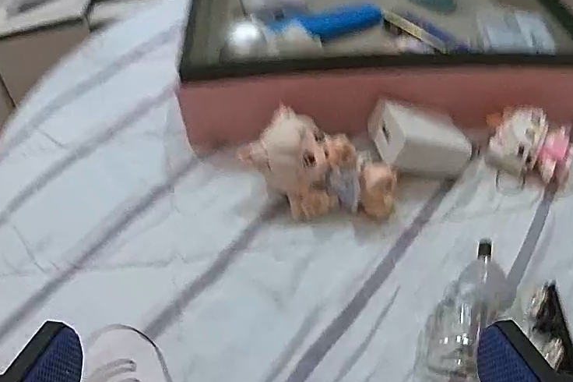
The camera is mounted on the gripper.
<question>Please, the length of the white box?</question>
<answer>6.1 cm.</answer>
